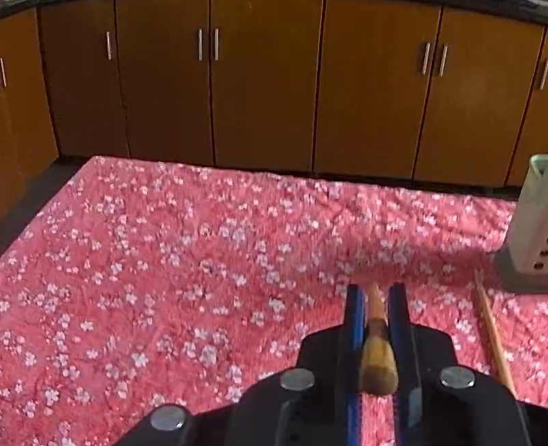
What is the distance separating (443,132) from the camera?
140.6cm

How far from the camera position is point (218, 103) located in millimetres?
1483

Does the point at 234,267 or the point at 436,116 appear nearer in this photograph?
the point at 234,267

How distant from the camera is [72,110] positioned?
160.2cm

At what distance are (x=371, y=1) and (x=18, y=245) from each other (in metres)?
1.215

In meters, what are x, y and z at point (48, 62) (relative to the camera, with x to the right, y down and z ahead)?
(-0.982, -0.623, 1.488)

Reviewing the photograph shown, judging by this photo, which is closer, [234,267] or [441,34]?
[234,267]

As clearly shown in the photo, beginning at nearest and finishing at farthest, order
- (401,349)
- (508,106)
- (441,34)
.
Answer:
(401,349) < (441,34) < (508,106)

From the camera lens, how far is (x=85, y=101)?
156.6 cm

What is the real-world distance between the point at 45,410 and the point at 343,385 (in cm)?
25.8

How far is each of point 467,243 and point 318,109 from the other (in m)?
1.148

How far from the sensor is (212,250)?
14.68 inches

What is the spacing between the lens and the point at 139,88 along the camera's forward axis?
149.4 centimetres

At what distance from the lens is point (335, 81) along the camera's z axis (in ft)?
4.479

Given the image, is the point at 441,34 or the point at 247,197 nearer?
the point at 247,197

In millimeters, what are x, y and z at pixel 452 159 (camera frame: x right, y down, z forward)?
(668, -238, 1468)

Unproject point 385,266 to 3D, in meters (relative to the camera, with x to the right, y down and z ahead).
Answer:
(0.095, 0.038, 0.352)

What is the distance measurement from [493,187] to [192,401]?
5.190 feet

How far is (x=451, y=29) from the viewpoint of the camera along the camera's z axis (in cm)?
117.7

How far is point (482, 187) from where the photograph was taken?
1.536 m

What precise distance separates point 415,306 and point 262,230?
15.6cm

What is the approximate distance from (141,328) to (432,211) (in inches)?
11.83

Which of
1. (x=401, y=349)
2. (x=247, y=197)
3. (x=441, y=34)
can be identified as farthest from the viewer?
(x=441, y=34)
